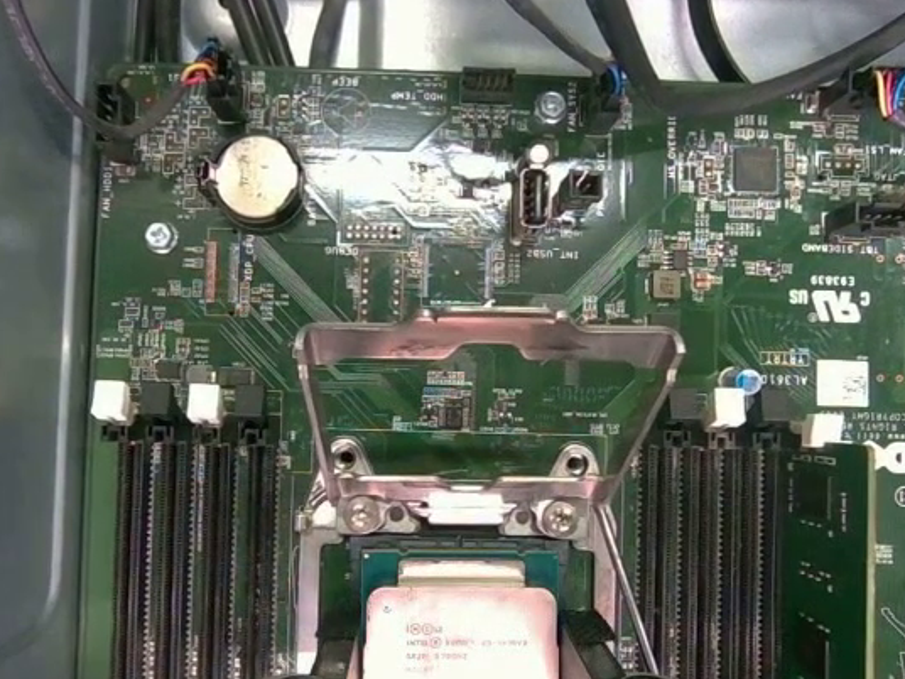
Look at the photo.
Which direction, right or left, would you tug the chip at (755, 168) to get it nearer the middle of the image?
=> left
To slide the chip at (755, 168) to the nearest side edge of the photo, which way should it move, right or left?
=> right
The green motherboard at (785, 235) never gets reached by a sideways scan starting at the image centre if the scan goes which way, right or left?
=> left
